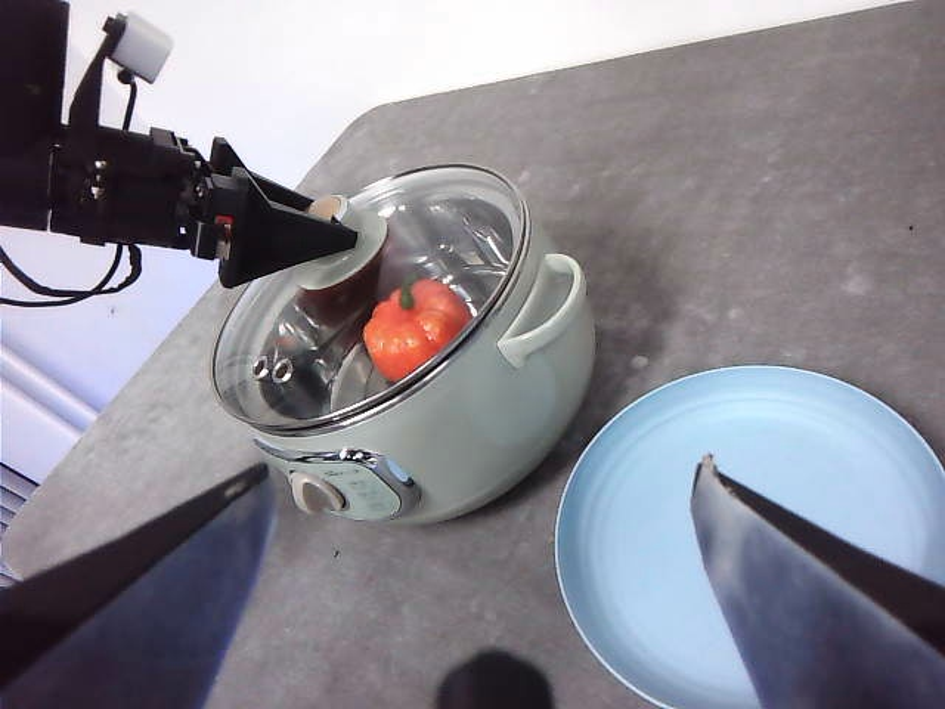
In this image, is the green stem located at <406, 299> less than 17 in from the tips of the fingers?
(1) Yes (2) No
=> 1
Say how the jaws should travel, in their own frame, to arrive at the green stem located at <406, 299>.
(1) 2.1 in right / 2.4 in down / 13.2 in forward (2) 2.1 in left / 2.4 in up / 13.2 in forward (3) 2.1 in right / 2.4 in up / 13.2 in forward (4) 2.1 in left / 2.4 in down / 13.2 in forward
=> 4
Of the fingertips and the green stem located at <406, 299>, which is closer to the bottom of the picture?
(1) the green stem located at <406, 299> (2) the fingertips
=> 2
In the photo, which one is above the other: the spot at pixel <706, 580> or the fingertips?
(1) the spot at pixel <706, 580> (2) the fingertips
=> 2
